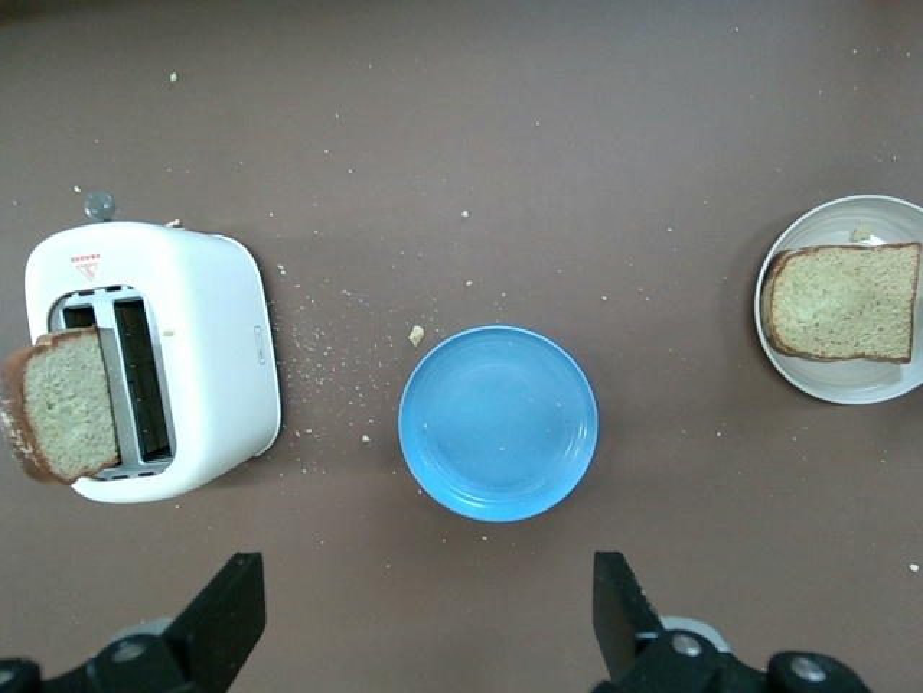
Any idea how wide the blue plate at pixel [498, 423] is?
Approximately 198 mm.
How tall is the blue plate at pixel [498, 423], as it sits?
Approximately 21 mm.
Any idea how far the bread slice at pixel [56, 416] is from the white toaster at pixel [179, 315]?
Approximately 105 mm.
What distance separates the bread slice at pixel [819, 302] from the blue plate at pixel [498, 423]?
Approximately 330 mm.
